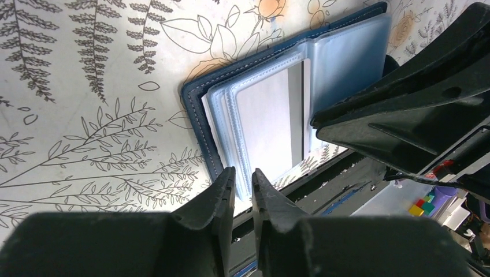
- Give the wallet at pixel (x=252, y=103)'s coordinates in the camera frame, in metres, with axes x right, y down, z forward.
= (0.004, -0.021, 0.140)
